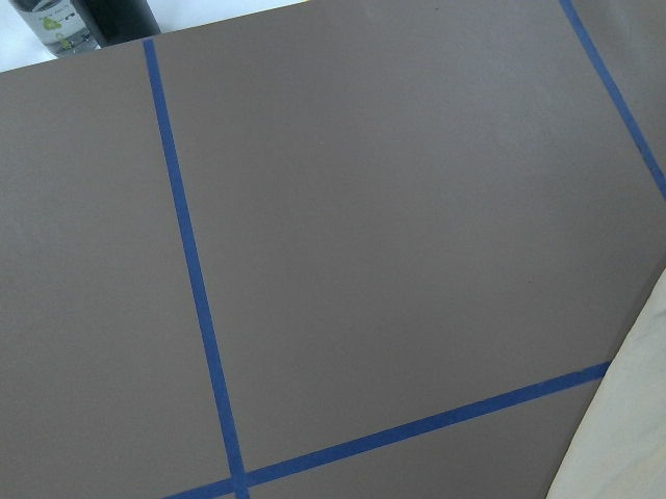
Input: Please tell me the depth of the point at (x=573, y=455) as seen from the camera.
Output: 0.348 m
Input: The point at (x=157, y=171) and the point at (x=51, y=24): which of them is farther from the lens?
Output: the point at (x=51, y=24)
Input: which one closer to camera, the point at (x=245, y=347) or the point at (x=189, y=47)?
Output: the point at (x=245, y=347)
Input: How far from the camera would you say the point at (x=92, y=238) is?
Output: 0.401 m
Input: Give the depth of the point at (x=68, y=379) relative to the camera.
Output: 0.367 m
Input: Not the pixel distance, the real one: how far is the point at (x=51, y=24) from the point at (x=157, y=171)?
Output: 0.255 m
